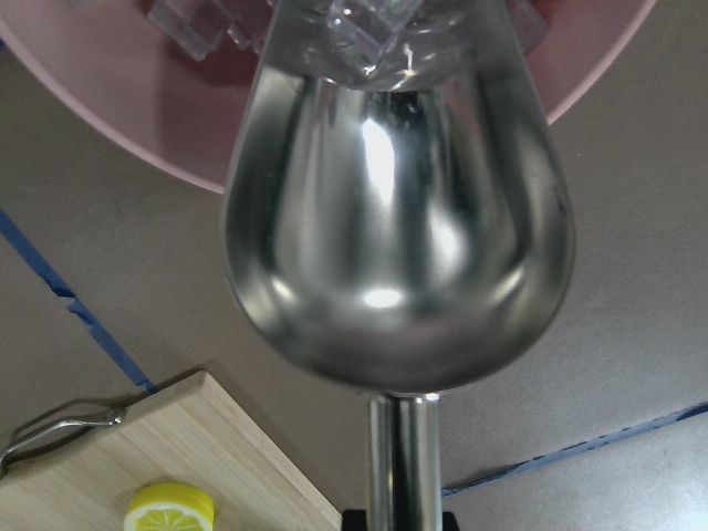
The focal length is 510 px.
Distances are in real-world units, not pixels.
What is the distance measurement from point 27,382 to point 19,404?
22 mm

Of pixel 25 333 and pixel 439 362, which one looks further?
pixel 25 333

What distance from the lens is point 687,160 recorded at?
0.28 metres

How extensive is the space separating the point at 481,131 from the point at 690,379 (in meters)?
0.33

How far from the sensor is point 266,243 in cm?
12.3

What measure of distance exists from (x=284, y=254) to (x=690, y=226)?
0.28 metres

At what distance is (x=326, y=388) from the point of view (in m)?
0.34

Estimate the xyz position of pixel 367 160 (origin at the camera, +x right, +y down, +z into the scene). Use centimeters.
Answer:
(0.3, -2.4, 11.9)

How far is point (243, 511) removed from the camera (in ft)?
1.23

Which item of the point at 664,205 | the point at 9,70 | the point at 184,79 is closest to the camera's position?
the point at 184,79

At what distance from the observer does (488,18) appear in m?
0.13

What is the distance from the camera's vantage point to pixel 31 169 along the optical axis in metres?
0.26

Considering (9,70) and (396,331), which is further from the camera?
(9,70)

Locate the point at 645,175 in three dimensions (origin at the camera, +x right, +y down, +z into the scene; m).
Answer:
(0.159, -0.049, 0.281)

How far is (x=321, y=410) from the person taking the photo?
0.35 meters

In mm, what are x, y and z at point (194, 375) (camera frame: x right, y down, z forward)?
(-104, 72, 329)

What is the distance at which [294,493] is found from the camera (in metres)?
0.37

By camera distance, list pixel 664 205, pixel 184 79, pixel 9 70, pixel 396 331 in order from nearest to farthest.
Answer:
pixel 396 331 → pixel 184 79 → pixel 9 70 → pixel 664 205

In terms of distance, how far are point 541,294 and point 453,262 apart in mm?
26

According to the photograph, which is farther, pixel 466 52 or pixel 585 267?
pixel 585 267

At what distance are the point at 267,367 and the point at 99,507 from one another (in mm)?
168

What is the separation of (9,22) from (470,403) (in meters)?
0.33

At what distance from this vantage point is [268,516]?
0.38 m
